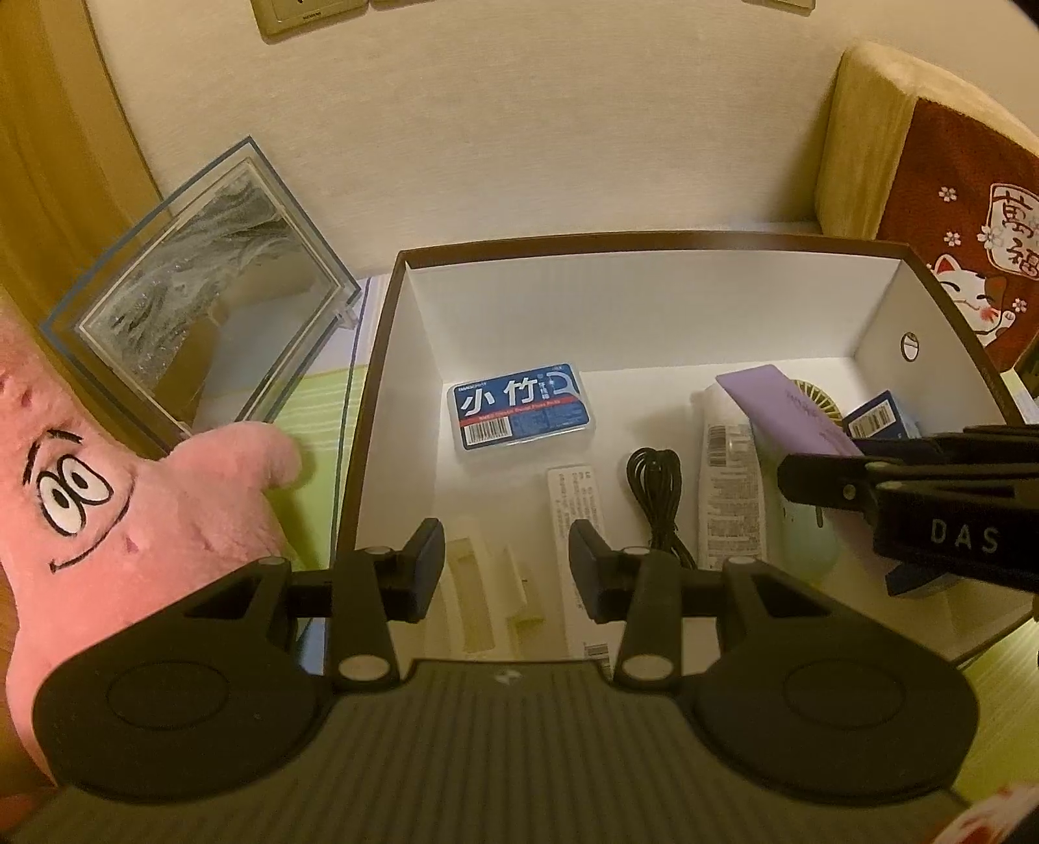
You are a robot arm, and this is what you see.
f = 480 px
1. Pushing the pink star plush rightward: does that bring it nearer the image centre?
Yes.
2. In the camera image, the white bottle at (731,481) is absent from which side of the pink star plush: left or right?
Left.
3. In 'the white bottle at (731,481) is ___ the camera than the pink star plush', which phrase, farther from or closer to, would make the sentence right?
Farther from.
